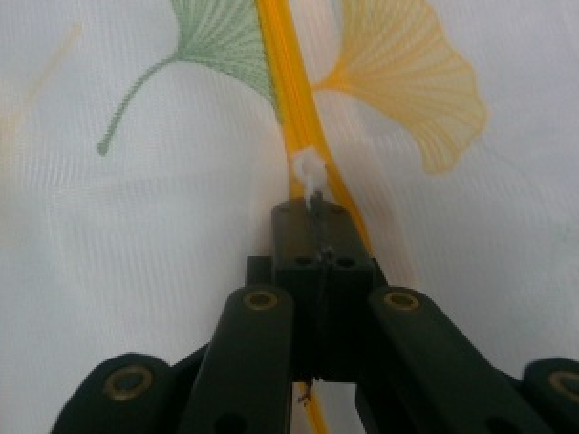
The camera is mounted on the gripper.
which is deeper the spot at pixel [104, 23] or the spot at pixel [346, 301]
spot at pixel [104, 23]
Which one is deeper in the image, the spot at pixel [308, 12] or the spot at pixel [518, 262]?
spot at pixel [518, 262]
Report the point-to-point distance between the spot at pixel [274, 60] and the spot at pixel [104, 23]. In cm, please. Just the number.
5.4
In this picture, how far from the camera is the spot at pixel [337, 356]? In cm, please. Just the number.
7.9
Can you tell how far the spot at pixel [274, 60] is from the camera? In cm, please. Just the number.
9.8
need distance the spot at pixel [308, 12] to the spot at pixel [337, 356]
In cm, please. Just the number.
8.2
